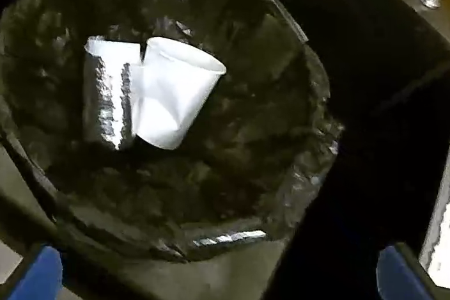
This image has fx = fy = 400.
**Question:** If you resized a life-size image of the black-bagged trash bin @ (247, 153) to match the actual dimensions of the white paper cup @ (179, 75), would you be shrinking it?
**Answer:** yes

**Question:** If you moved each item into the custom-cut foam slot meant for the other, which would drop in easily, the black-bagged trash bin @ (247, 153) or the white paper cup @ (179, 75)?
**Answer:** the white paper cup

